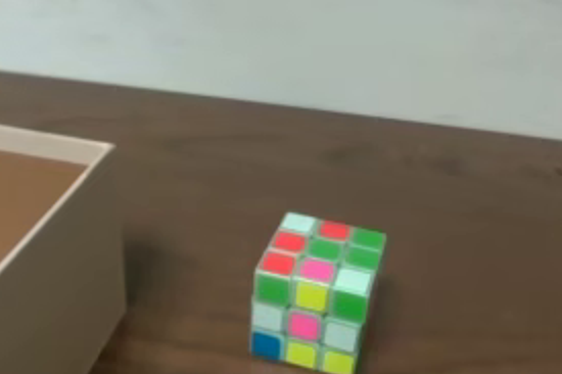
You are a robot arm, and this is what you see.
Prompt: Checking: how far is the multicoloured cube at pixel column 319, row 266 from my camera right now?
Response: 31.9 centimeters

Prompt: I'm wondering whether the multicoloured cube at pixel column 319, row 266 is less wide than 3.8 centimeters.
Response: no

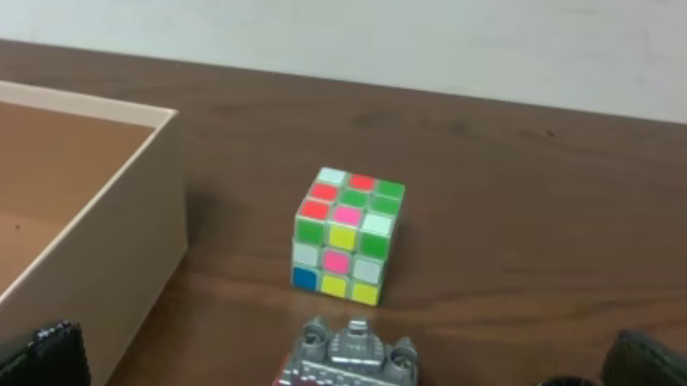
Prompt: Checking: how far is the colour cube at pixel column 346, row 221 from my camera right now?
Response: 31.2 centimeters

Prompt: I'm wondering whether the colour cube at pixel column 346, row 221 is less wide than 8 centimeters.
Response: yes

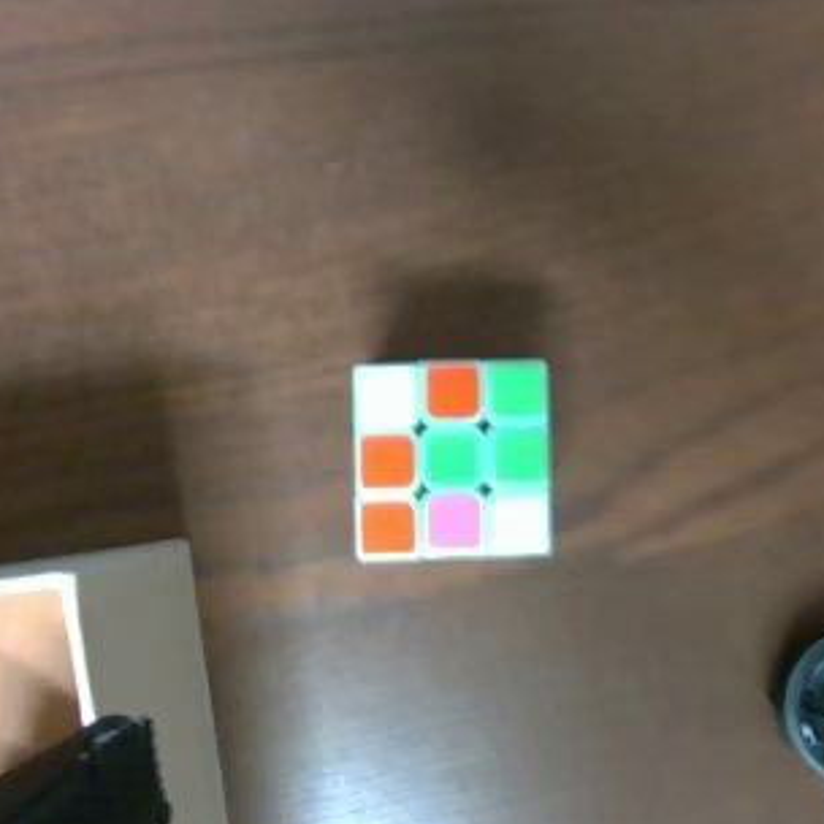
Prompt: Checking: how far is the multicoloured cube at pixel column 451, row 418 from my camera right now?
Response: 25.1 centimeters

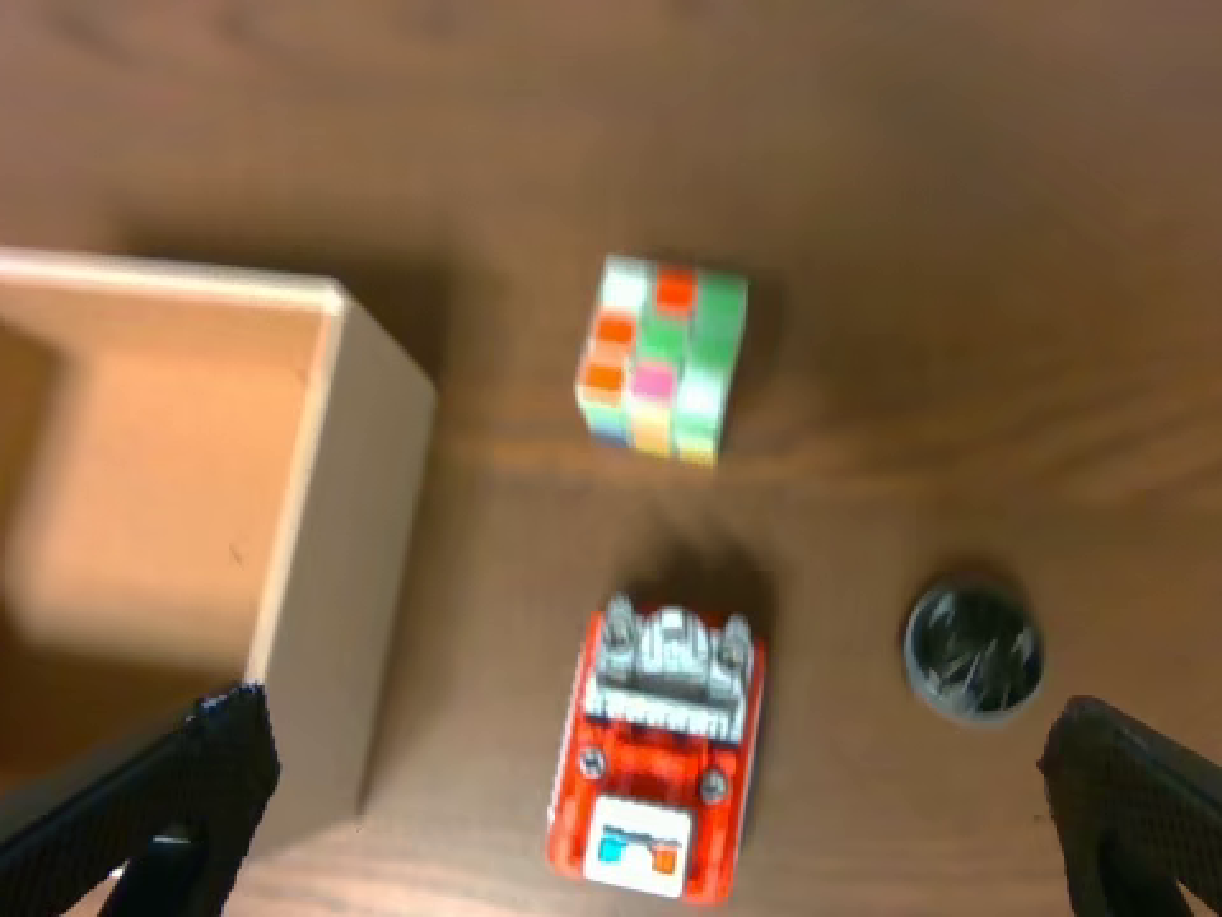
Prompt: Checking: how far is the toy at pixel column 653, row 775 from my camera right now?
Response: 26.7 centimeters

